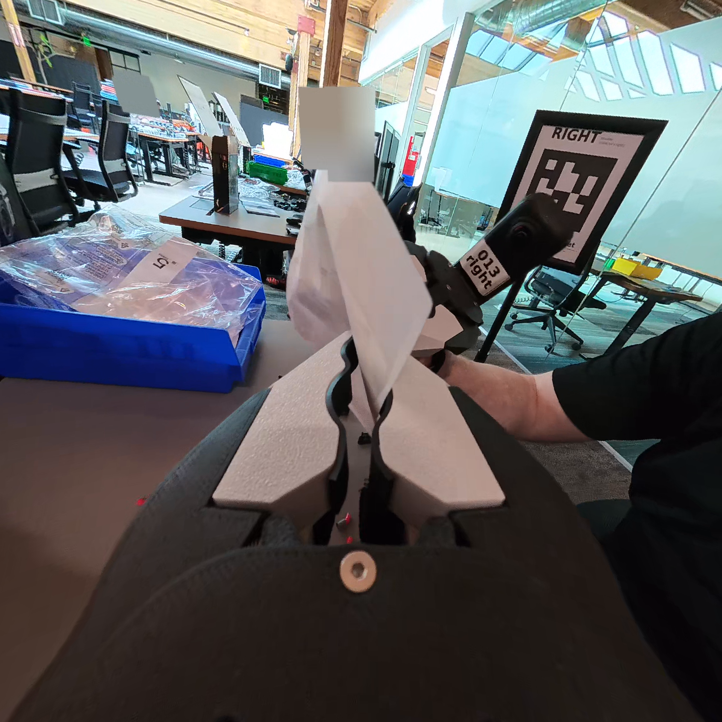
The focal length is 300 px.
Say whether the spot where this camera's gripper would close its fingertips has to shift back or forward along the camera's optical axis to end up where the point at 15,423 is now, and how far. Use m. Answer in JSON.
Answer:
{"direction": "forward", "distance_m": 0.147}

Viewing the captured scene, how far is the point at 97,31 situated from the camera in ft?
15.913

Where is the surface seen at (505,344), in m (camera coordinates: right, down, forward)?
(1.218, -0.138, 2.558)

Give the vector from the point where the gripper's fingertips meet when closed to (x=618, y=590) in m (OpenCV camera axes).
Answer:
(0.043, 0.054, -0.101)

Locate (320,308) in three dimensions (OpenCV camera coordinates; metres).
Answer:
(-0.019, -0.024, 0.138)

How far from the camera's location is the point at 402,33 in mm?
4377

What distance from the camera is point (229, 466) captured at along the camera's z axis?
0.071 metres

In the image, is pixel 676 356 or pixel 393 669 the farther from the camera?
pixel 676 356

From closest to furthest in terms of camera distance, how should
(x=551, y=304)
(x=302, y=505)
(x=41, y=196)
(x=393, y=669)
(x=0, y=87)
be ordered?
(x=393, y=669)
(x=302, y=505)
(x=41, y=196)
(x=551, y=304)
(x=0, y=87)

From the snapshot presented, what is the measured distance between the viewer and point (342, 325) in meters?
0.137

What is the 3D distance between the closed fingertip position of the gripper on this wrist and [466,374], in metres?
0.284

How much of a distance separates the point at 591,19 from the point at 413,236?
2.762m

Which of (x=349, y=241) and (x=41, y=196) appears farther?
(x=41, y=196)

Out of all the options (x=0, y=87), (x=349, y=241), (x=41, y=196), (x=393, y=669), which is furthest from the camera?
(x=0, y=87)

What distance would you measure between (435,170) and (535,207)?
4.117 metres

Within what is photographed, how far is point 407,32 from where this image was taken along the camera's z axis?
13.874 ft

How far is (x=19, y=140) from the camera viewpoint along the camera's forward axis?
55.41 inches

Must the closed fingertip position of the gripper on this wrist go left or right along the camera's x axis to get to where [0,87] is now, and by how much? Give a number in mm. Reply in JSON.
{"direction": "left", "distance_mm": 3612}

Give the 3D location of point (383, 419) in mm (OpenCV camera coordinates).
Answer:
(7, 18, 91)

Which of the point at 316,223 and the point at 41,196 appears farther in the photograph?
the point at 41,196

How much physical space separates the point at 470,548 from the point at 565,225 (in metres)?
0.228

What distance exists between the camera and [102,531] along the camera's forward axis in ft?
0.786

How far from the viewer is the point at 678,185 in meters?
1.584

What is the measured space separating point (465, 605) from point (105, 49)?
8.315 meters

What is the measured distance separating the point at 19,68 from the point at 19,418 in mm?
7903

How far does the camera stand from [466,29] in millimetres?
3070

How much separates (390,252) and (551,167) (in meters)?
0.877
